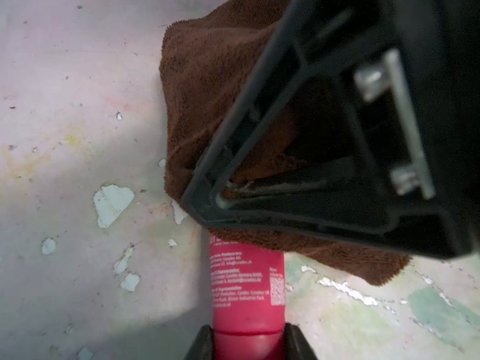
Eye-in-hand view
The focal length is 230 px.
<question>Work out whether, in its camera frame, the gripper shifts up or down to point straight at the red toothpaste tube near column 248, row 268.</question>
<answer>up</answer>
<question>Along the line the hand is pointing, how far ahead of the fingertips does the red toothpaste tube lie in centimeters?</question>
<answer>0.6</answer>
